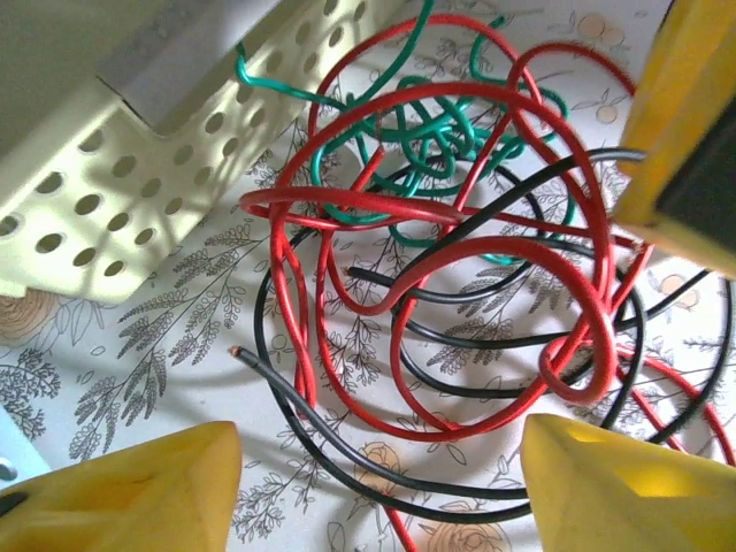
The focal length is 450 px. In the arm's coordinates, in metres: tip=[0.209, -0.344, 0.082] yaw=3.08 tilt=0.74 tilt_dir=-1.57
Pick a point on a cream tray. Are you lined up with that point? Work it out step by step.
Cream tray: pixel (104, 196)
Going straight down, the gripper lands at: (390, 427)
Offset right in the image ≈ -0.079 m
Offset up in the image ≈ 0.066 m
Image right, in the arm's axes = (cos(yaw), sin(yaw)) = (cos(3.08), sin(3.08)) = (-0.998, 0.062)
Image up, in the arm's axes = (-sin(yaw), cos(yaw)) = (-0.062, -0.998)
Move = offset right × image right + offset up × image up = -0.079 × (-0.998, 0.062) + 0.066 × (-0.062, -0.998) = (0.075, -0.071) m
New position = tip + move = (0.209, -0.344) + (0.075, -0.071) = (0.284, -0.415) m
Length of the move = √(0.075² + (-0.071)²) = 0.103 m
Lined up (within 0.02 m)? 0.103 ≥ 0.02, so no
